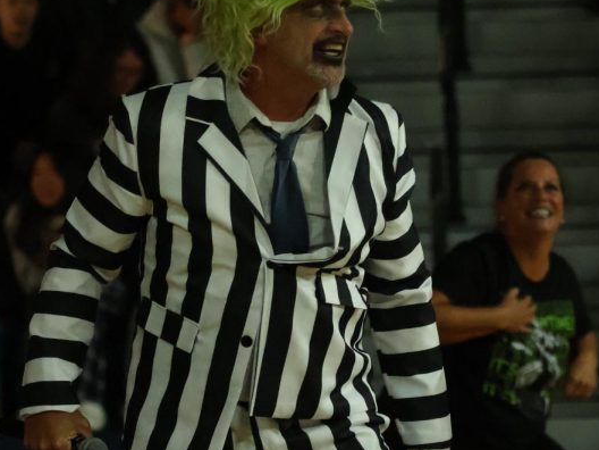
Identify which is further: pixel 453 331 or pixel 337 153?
pixel 453 331

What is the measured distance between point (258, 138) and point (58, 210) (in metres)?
9.12

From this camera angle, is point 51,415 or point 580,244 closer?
point 51,415

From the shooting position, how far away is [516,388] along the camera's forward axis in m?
11.4

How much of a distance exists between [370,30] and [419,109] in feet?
2.97

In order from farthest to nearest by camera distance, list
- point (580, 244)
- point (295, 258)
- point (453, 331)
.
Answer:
point (580, 244), point (453, 331), point (295, 258)

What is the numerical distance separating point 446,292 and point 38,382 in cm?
344

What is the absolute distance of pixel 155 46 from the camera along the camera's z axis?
18.6 meters

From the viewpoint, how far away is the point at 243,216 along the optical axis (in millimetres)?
7931

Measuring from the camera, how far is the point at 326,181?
8031 mm

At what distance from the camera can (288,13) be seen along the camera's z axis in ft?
26.6

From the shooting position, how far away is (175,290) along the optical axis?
316 inches

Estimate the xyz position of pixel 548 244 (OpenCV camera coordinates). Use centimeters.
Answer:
(69, 5, 1181)

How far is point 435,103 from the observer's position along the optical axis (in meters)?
18.9

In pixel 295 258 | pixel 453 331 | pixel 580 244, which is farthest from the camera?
pixel 580 244

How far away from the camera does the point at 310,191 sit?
8.06 metres

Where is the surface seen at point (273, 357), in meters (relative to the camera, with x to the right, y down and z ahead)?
(-0.05, 0.24, 7.87)

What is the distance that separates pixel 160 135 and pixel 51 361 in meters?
0.48

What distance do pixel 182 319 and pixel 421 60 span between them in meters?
11.6

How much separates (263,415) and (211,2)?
905 mm

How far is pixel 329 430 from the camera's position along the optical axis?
7.96m

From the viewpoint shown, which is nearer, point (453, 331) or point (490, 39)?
point (453, 331)

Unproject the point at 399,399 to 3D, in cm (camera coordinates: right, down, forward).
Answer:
(20, 34, 836)
